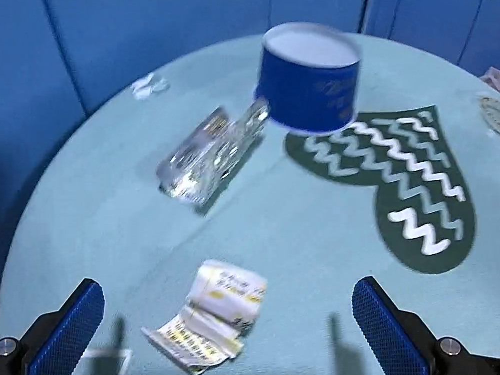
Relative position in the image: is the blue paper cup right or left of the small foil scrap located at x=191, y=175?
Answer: right
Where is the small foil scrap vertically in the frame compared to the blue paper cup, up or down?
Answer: down
